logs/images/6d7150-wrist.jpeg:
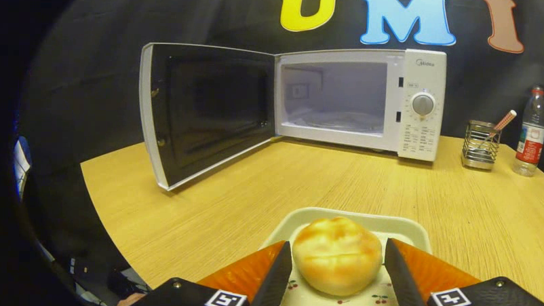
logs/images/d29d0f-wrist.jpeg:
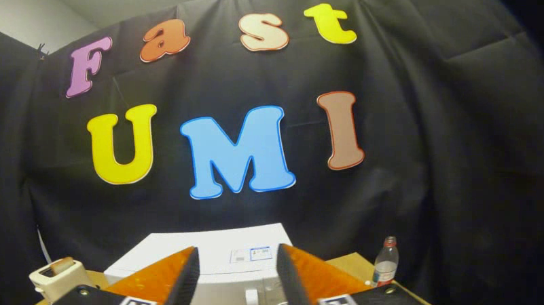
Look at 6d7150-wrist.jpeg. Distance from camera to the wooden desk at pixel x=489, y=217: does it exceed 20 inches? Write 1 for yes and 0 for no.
0

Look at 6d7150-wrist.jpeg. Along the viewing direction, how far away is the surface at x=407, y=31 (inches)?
About 21.3 inches from the camera.

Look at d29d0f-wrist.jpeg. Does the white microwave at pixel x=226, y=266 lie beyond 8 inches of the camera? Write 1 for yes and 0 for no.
1

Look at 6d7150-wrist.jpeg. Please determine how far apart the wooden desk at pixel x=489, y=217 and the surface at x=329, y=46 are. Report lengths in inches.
approx 32.2 inches

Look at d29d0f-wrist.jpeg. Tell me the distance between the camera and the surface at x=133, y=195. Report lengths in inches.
Approximately 24.9 inches.

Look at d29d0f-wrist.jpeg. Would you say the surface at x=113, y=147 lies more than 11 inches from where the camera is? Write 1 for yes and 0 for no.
1

